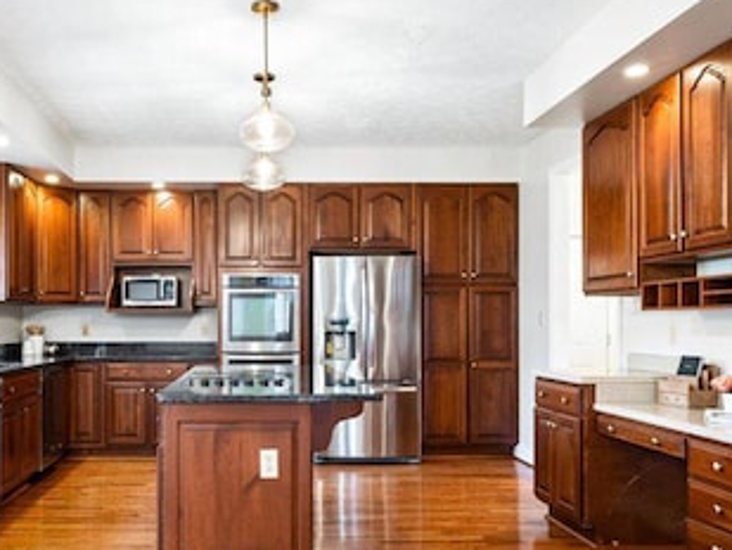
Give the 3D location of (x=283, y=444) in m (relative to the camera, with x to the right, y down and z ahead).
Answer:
(-0.33, 0.67, 3.26)

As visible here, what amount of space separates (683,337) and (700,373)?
38 cm

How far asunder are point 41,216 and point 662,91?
4606mm

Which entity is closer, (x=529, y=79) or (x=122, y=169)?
(x=529, y=79)

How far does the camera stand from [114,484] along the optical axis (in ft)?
18.5

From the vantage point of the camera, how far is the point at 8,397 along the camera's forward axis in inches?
192

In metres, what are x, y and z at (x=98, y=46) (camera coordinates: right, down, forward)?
(-1.39, -1.18, 4.29)

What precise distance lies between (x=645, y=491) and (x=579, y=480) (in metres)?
0.32

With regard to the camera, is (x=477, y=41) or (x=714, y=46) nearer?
(x=714, y=46)

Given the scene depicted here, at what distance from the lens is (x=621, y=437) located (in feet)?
13.5

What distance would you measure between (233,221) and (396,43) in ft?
9.52

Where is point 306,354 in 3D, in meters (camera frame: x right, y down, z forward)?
(-0.50, 0.65, 6.83)

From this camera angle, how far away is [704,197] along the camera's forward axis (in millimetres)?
3779

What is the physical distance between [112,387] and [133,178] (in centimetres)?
173

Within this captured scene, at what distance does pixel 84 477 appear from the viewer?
588 centimetres

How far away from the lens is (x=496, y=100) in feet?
18.6

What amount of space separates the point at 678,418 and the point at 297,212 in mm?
3955

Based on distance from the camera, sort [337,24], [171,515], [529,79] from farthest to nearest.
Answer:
[529,79]
[337,24]
[171,515]

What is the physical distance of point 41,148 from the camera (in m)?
5.58

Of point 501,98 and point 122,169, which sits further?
point 122,169

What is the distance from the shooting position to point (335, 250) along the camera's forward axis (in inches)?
275

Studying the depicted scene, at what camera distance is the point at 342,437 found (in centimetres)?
659

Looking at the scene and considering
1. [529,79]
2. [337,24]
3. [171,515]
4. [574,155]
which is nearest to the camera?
[171,515]
